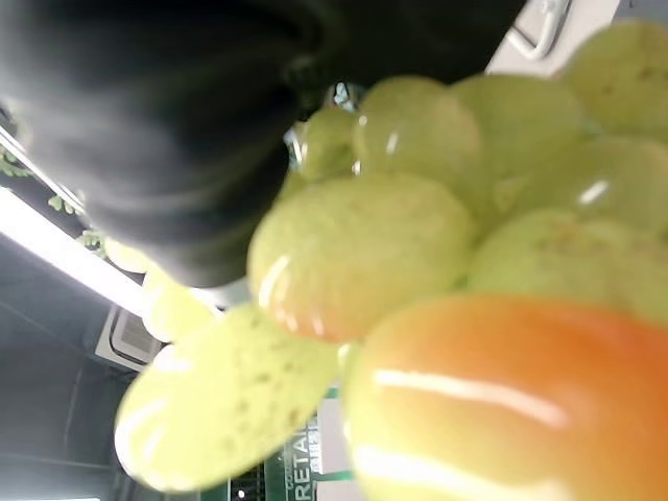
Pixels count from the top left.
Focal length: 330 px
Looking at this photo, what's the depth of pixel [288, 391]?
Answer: 0.06 meters
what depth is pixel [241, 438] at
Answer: 0.06 meters
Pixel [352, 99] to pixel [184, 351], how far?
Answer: 0.07 meters
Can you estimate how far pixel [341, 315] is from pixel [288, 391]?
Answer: 0.02 meters
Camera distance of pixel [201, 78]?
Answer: 0.05 meters
